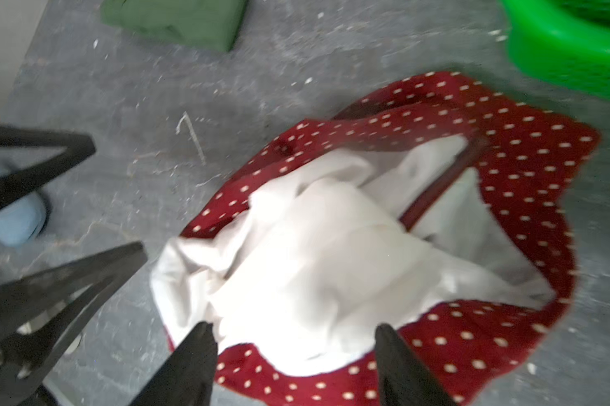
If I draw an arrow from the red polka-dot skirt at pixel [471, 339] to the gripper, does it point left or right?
left
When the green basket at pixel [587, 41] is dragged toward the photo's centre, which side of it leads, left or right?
left
